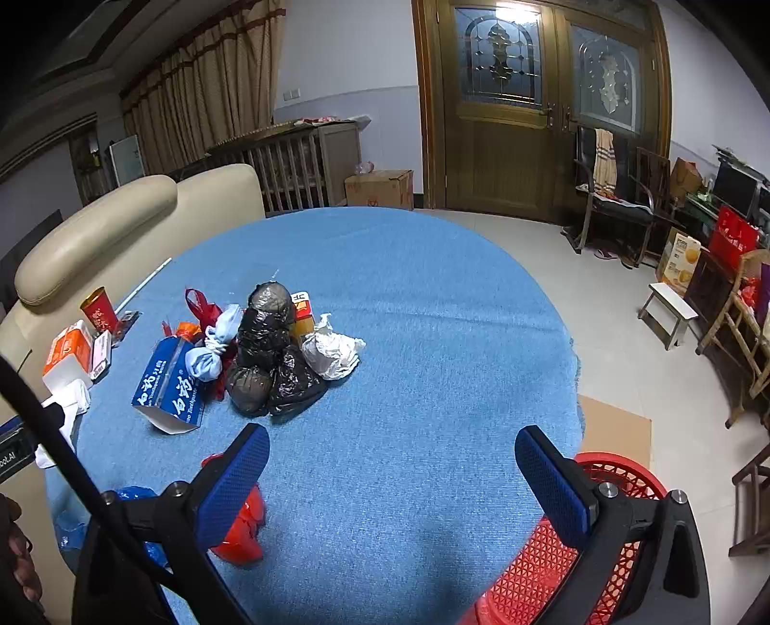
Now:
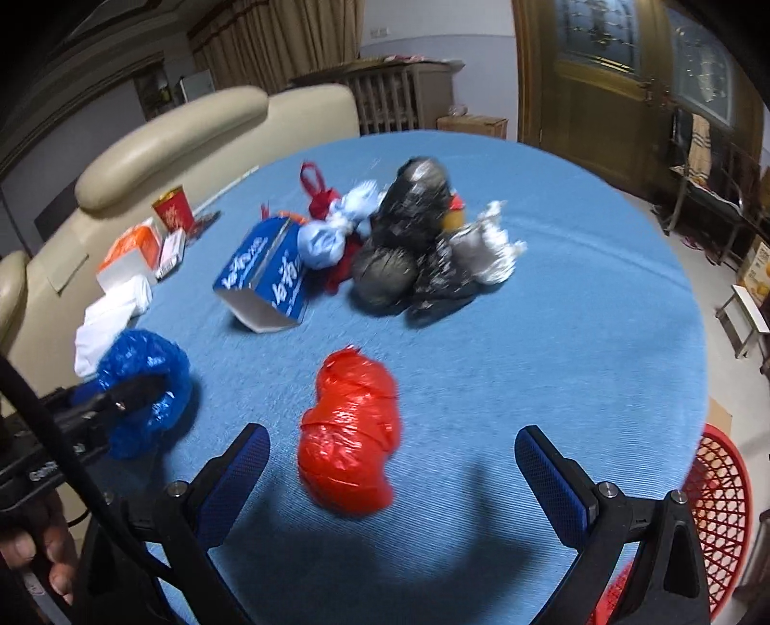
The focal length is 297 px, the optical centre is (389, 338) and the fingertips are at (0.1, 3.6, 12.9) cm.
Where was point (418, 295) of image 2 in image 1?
[274, 401]
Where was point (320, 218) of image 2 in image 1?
[203, 339]
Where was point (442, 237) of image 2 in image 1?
[287, 351]
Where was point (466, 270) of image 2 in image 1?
[311, 373]
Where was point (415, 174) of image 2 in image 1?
[259, 301]
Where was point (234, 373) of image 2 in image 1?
[159, 468]
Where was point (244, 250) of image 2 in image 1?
[150, 373]
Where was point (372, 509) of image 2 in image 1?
[254, 562]
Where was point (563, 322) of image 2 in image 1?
[403, 401]
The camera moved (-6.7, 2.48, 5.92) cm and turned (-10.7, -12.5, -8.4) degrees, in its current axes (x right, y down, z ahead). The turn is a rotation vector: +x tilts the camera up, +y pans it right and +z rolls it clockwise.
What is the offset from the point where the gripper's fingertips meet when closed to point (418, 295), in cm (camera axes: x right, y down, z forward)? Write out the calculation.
In image 1: (274, 401)
Lens distortion: too large to triangulate
Estimated depth ~ 19.2 cm
Right of the camera = (x - centre x) * depth / focal length = (418 - 389) * 19.2 / 297 = 1.9 cm
Down from the camera = (y - centre y) * depth / focal length = (295 - 338) * 19.2 / 297 = -2.8 cm
Offset = (right, down, depth) - fingertips = (1.9, -2.8, 19.2) - (0.1, 3.6, 12.9) = (1.8, -6.4, 6.3) cm
Would closing now pinch that exact spot? no
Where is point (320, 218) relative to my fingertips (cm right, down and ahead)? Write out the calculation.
In image 1: (203, 339)
Lens distortion: too large to triangulate
Estimated depth ~ 25.4 cm
Right of the camera ~ -6.4 cm
Down from the camera ~ -11.1 cm
Offset = (right, down, depth) - fingertips = (-6.4, -11.1, 25.4) - (0.1, 3.6, 12.9) = (-6.5, -14.7, 12.5) cm
Would closing now pinch that exact spot? no
